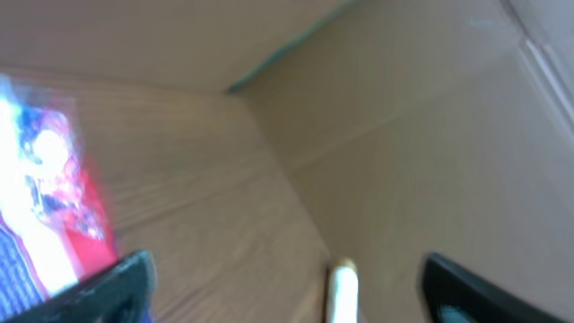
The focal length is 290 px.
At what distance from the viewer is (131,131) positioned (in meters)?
0.312

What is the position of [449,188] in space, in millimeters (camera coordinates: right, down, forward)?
(266, 46, 465)

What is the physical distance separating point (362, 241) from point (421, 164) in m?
0.176

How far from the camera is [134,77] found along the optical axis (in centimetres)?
34.5

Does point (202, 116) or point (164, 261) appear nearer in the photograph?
point (164, 261)

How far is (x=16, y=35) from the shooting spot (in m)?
0.229

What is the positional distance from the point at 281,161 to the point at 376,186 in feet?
0.598

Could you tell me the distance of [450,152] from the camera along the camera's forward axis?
0.456m

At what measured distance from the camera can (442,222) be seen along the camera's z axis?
0.478 meters

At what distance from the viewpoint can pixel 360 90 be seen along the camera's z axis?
493 mm

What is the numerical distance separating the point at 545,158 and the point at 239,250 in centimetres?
44.4

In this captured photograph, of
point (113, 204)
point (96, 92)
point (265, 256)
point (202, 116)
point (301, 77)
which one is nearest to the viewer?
point (113, 204)

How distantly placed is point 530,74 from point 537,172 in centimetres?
14.0

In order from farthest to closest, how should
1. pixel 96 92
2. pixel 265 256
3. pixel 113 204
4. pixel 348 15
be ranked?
pixel 348 15 → pixel 265 256 → pixel 96 92 → pixel 113 204

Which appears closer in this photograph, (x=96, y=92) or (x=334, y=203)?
(x=96, y=92)

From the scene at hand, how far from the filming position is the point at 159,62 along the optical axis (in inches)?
13.57

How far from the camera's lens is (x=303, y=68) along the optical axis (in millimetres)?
522

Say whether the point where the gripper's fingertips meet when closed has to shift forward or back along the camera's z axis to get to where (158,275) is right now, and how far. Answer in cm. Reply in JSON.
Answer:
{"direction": "forward", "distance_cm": 16.1}

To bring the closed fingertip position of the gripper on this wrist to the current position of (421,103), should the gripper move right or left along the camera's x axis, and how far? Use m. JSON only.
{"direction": "right", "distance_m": 0.217}

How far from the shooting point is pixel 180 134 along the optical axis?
0.376m

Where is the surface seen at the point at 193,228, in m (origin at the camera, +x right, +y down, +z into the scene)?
(-0.099, 0.074, 0.314)

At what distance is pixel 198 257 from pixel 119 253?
0.082 metres

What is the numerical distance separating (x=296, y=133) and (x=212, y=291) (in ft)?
1.083

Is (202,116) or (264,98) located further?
(264,98)

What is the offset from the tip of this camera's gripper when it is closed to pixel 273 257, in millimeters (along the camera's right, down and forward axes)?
(-14, 100, 309)

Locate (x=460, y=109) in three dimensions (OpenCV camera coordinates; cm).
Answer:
(26.8, -7.7, 44.0)

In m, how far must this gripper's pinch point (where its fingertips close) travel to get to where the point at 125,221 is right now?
0.215
